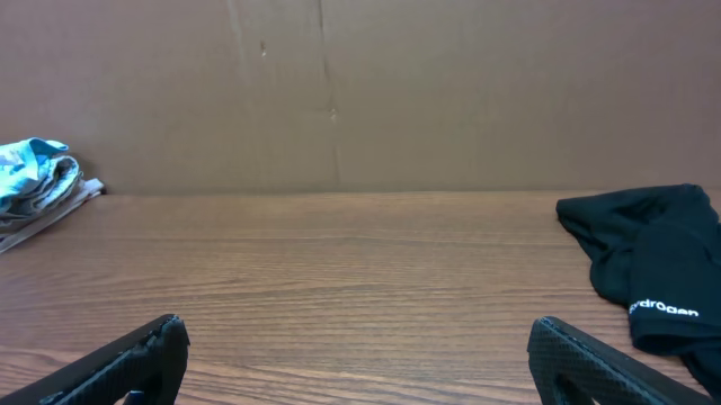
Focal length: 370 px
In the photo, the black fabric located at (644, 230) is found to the right of the gripper.
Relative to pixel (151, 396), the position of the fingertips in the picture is higher.
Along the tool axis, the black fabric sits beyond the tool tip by 28.5 cm.
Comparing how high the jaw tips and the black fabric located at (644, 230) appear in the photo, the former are lower.
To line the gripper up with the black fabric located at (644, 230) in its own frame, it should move 31.9 cm right and 12.6 cm down.
